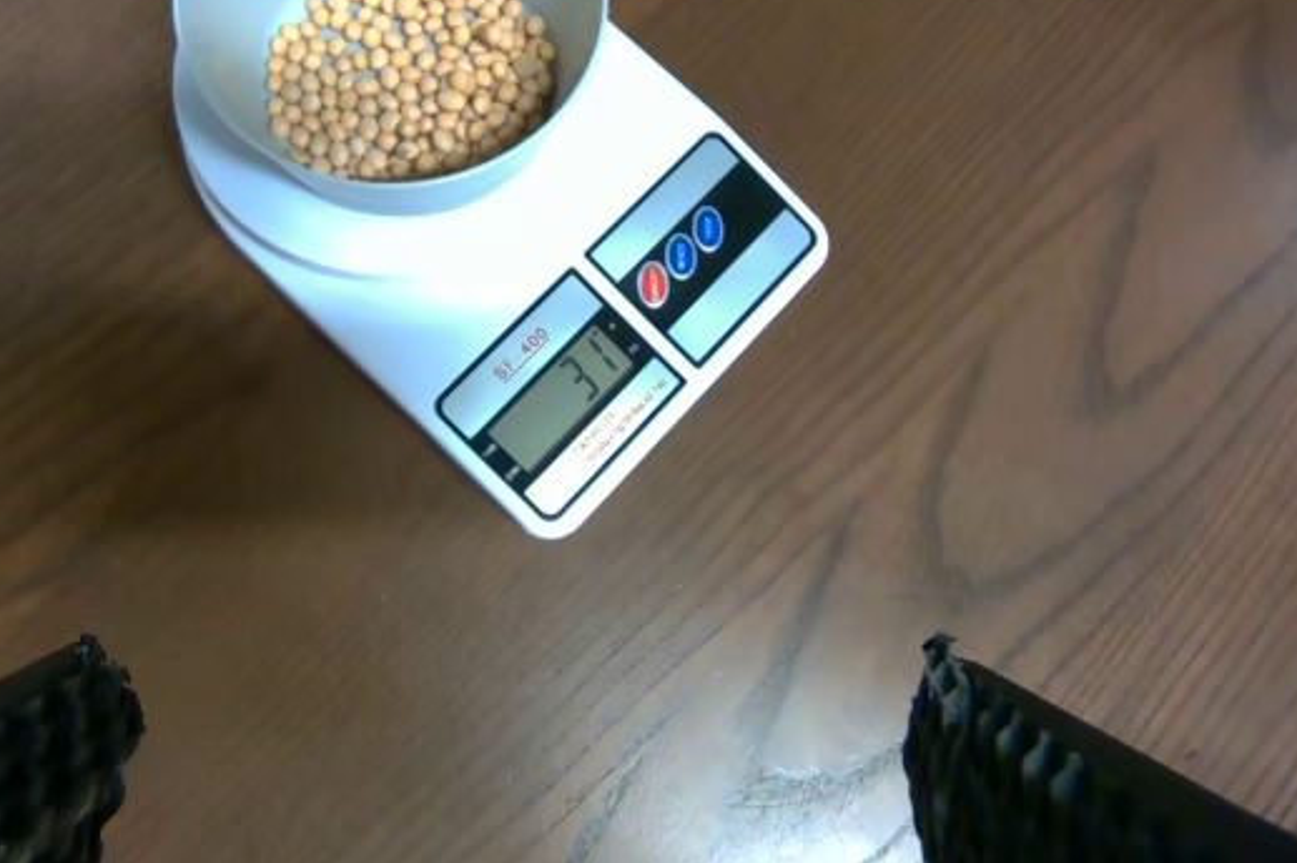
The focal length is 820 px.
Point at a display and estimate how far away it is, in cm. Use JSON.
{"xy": [590, 367], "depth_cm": 27.2}
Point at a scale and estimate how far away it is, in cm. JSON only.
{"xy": [548, 312], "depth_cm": 27.2}
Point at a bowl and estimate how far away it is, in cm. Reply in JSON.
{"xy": [234, 3], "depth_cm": 23.7}
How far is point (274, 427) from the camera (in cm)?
28.1
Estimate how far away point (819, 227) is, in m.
0.289
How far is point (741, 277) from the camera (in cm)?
28.3
